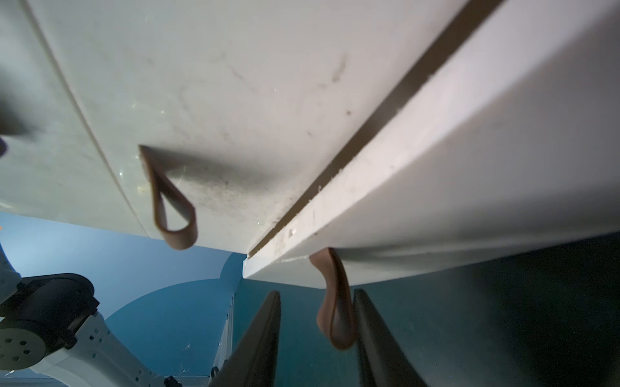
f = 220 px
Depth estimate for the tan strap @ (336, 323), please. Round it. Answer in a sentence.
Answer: It's about 3 inches away.
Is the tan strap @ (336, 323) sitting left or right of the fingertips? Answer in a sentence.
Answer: For the tan strap @ (336, 323), it's right.
